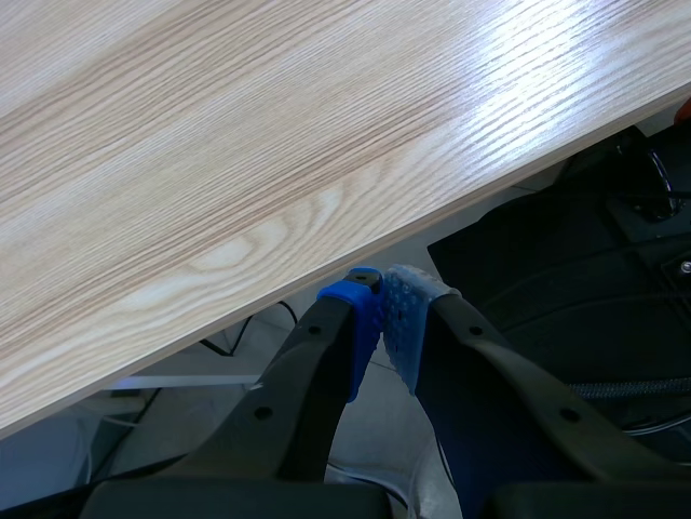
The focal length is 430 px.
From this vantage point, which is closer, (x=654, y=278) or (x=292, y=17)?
(x=292, y=17)

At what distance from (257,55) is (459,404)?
221 mm

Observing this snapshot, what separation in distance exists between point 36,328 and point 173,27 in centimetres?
19.6

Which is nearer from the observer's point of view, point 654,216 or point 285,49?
point 285,49

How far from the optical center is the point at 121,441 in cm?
102.1

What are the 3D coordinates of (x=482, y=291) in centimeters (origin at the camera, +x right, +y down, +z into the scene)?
(12.3, 2.2, 39.2)

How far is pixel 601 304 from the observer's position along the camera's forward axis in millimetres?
357

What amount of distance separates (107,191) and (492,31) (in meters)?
0.224

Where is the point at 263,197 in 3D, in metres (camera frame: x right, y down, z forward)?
(-0.043, -0.036, 0.215)

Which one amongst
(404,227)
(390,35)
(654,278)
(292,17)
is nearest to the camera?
(404,227)

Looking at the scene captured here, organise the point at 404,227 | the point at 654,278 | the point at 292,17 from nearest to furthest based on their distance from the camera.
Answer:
the point at 404,227 < the point at 292,17 < the point at 654,278

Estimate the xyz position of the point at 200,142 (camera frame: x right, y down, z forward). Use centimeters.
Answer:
(-8.2, -6.9, 23.4)

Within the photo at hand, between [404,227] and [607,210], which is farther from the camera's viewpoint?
[607,210]

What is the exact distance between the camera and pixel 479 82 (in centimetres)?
19.5

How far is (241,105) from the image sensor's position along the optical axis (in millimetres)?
231

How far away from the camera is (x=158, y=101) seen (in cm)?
24.9

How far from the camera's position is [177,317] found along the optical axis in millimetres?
214

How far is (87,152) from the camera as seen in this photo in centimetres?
25.6

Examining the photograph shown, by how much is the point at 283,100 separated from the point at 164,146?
0.075 metres

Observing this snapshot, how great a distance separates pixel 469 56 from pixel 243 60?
124 mm

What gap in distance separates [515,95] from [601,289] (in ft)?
0.792

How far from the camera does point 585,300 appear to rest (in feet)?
1.188

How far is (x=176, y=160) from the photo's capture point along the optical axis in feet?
0.773
